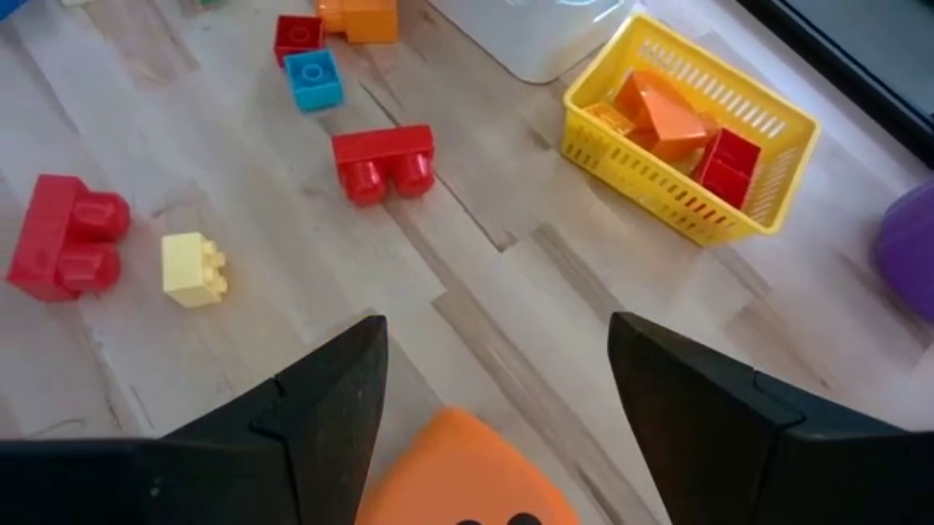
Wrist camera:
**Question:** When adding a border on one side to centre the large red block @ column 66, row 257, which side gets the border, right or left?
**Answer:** left

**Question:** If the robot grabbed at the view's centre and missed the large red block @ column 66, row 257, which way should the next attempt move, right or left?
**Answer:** left

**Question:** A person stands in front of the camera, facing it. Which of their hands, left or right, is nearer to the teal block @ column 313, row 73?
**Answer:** right

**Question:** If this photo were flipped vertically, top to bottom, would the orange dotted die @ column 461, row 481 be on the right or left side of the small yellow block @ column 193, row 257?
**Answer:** right

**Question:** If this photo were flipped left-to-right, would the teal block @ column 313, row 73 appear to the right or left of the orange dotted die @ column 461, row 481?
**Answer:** right

